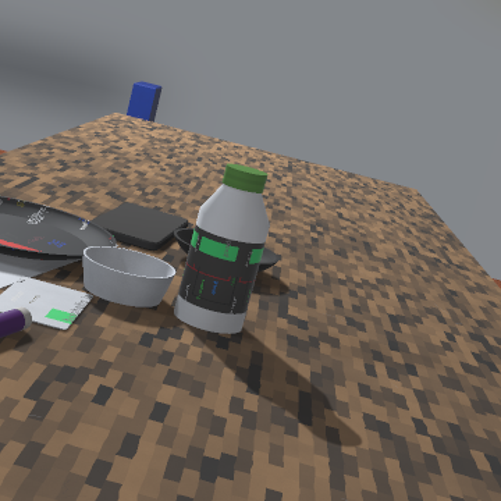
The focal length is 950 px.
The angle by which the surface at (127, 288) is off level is 76 deg.
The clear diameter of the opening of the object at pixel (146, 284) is 67 millimetres.
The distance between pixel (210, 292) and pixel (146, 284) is 47 millimetres.
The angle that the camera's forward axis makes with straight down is 78 deg.
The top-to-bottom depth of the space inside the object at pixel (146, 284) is 22 millimetres.
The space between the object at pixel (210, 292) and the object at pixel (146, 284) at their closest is 7 millimetres.
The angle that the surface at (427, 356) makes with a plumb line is 90 deg.
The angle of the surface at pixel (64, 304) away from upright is 90 deg.
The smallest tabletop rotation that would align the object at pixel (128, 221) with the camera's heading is 5 deg.
